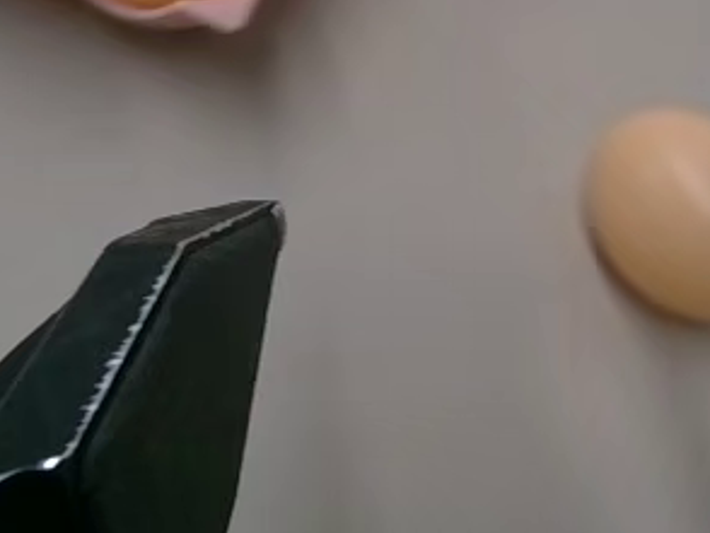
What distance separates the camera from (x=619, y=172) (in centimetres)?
19.1

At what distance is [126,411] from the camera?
0.07 meters

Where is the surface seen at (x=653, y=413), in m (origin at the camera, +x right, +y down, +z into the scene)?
(0.057, 0.029, 0.181)

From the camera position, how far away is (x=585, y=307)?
190 millimetres

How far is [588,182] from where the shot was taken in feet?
0.66

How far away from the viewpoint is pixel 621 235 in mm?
190

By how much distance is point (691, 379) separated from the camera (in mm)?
186

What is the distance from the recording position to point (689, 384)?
18.5 centimetres

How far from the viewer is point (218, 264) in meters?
0.08

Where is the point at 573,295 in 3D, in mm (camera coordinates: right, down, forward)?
(44, 6, 190)

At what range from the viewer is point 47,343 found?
0.07m
